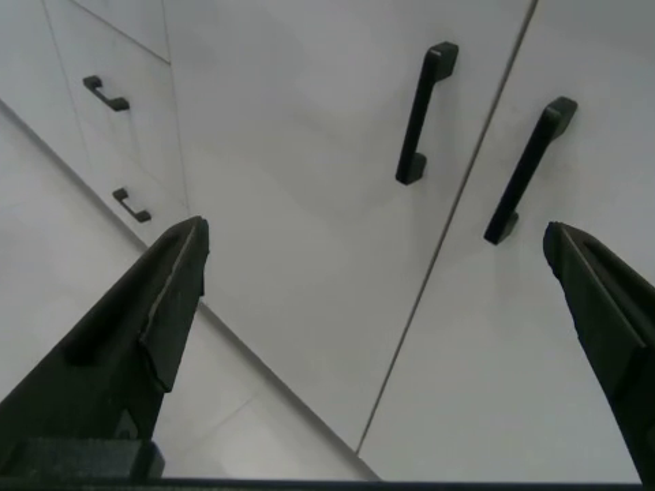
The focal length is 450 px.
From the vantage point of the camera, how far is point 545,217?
0.894 feet

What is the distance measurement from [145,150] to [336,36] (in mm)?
460

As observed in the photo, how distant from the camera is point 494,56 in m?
0.246

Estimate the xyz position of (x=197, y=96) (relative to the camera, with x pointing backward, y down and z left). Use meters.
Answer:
(-0.493, -0.165, 0.143)

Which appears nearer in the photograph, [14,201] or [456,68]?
[456,68]

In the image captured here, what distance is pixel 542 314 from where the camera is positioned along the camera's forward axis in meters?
0.301

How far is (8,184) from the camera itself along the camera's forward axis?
1.114m

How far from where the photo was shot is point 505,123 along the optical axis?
0.861 feet

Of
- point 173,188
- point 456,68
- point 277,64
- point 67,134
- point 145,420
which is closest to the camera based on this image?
point 145,420

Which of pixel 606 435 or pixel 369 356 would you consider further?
pixel 369 356

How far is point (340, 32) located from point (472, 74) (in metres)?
0.105

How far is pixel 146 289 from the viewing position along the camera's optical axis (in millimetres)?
94

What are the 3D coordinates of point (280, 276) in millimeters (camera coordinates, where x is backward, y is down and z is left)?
(-544, 38, 57)

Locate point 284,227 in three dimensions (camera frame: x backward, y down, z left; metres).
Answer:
(-0.490, -0.020, 0.047)

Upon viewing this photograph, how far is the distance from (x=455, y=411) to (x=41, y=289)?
0.845m

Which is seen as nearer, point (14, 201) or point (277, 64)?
point (277, 64)

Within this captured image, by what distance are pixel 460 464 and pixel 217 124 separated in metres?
0.438

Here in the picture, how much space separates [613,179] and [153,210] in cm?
70.9

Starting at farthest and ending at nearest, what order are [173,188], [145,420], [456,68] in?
[173,188], [456,68], [145,420]

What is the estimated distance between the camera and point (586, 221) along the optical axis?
25.2 centimetres

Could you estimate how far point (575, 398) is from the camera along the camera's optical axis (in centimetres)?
31.0

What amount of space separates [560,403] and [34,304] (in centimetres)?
92.1

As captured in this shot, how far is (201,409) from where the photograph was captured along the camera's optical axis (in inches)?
29.68
